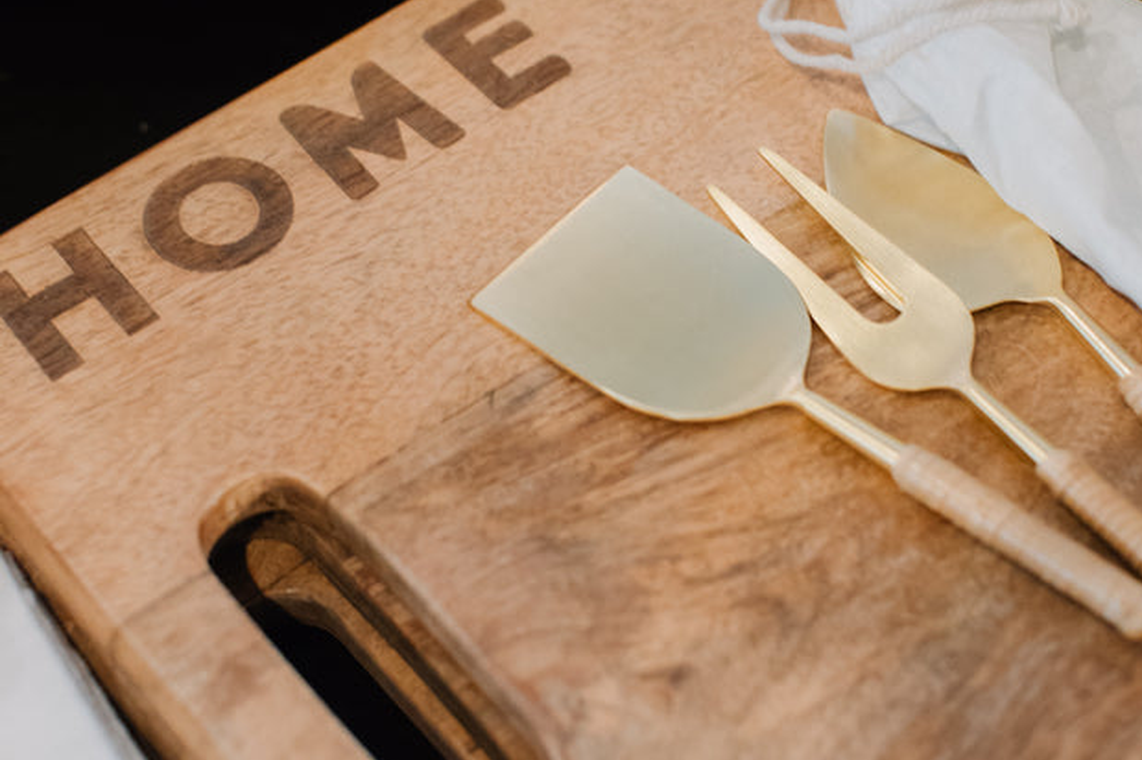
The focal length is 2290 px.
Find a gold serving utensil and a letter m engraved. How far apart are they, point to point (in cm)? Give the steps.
Gold serving utensil: at (742, 358), depth ≈ 41.5 cm
Letter m engraved: at (368, 130), depth ≈ 46.0 cm
Gap in the image plane ≈ 8.5 cm
Depth gap = 46.0 - 41.5 = 4.5 cm
Straight-line distance = sqrt(gap in the image plane^2 + depth gap^2) = sqrt(8.5^2 + 4.5^2) = 9.6 cm
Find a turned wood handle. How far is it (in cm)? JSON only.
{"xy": [1030, 543], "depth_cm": 38.6}
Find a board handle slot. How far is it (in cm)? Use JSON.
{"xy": [377, 679], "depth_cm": 43.4}
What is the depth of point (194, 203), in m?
0.451
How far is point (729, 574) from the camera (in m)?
0.396
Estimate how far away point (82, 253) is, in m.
0.446
